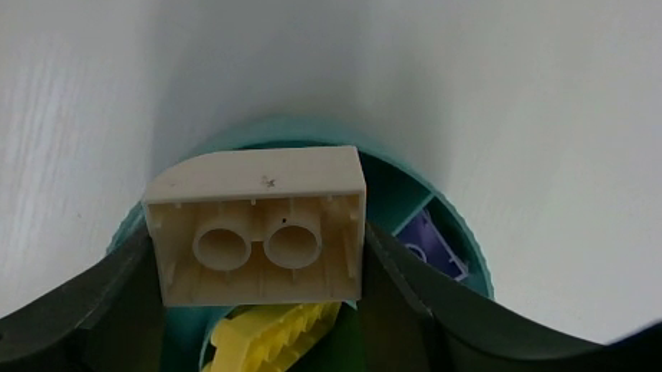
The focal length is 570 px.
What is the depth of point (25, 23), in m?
0.28
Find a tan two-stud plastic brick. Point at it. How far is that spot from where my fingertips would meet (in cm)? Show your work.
Where the fingertips would meet: pixel (261, 237), depth ~ 14.9 cm
Tan two-stud plastic brick: pixel (259, 227), depth ~ 12.1 cm
Forward = object depth - fingertip depth = 12.1 - 14.9 = -2.8 cm
Right of the fingertips ~ 0.0 cm
Down from the fingertips ~ -0.6 cm
Straight-line distance = sqrt(forward**2 + right**2 + down**2) = sqrt((-2.8)**2 + 0.0**2 + (-0.6)**2) = 2.9 cm
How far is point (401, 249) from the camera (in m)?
0.12
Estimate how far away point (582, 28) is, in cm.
27.5
